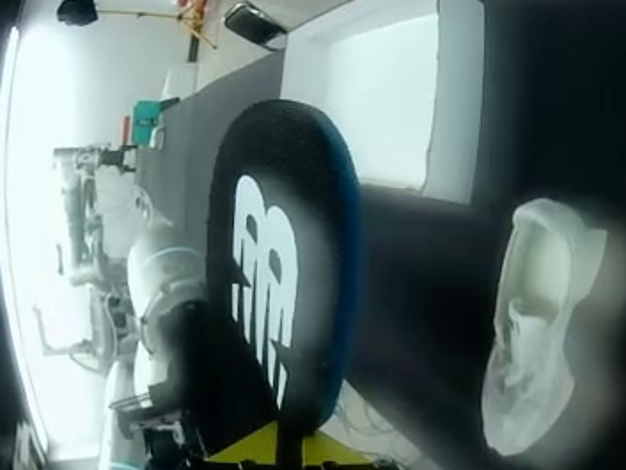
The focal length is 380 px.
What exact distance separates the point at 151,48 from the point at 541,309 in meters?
4.905

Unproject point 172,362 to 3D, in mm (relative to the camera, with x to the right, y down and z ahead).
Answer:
(-95, 84, 229)

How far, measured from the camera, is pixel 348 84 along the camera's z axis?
2.181ft

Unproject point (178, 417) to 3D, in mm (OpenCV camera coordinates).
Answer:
(-85, 114, 205)

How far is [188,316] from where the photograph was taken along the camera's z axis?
10.93 inches

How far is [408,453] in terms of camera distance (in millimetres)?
1484

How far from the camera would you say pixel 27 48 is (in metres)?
3.089

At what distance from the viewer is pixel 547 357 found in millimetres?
283

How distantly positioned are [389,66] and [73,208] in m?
1.374

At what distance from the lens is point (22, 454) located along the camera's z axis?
2.857 metres

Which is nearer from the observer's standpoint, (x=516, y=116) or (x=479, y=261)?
(x=516, y=116)

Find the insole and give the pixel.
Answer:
(279,266)

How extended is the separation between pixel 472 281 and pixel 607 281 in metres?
0.185

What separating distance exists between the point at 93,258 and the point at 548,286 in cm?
151.3

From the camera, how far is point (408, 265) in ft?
1.821

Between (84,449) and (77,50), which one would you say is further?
(84,449)

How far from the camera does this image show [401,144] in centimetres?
55.6

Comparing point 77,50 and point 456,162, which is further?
point 77,50
